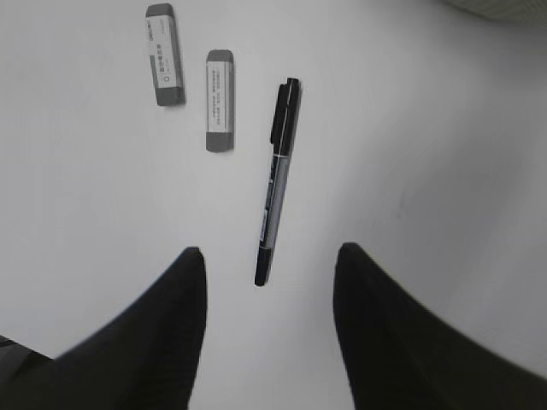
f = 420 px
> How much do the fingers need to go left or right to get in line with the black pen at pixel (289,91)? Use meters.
Right 0.015 m.
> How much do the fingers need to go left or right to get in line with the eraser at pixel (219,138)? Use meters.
Left 0.031 m.
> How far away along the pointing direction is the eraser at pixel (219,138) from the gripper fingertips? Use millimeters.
163 mm.
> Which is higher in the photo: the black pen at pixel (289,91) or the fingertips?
The black pen at pixel (289,91).
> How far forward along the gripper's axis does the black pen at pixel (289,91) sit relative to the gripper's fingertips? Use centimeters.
16.6 cm.
